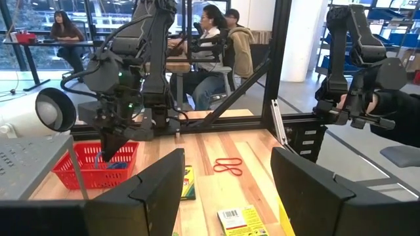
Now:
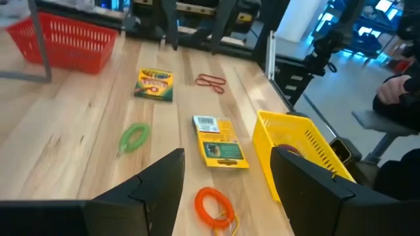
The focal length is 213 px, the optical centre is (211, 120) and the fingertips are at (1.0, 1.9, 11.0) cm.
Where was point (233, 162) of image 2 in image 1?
out of view
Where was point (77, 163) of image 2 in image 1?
out of view
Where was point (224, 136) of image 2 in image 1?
[251, 229]
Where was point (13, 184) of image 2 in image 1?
out of view
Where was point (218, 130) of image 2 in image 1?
[244, 223]
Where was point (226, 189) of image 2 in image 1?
out of view
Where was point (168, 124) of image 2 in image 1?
[196, 227]
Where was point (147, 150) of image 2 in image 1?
out of view
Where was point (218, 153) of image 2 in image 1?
out of view
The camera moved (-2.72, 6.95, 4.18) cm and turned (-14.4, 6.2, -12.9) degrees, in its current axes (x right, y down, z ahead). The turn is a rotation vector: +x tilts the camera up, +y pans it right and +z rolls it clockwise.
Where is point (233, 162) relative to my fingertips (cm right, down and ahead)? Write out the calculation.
In image 1: out of view, so can't triangulate
Depth ≈ 32.2 cm
Right of the camera ≈ 3.4 cm
Down from the camera ≈ 6.5 cm
Offset = (right, down, depth) - fingertips = (3.4, 6.5, 32.2) - (1.0, 1.9, 11.0) = (2.4, 4.6, 21.2) cm
Between the fingers? no
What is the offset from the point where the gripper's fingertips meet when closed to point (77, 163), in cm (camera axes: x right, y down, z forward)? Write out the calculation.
In image 1: out of view, so can't triangulate
Depth ≈ 26.4 cm
Right of the camera ≈ -16.8 cm
Down from the camera ≈ 5.5 cm
Offset = (right, down, depth) - fingertips = (-16.8, 5.5, 26.4) - (1.0, 1.9, 11.0) = (-17.8, 3.6, 15.4) cm
Between the fingers? no
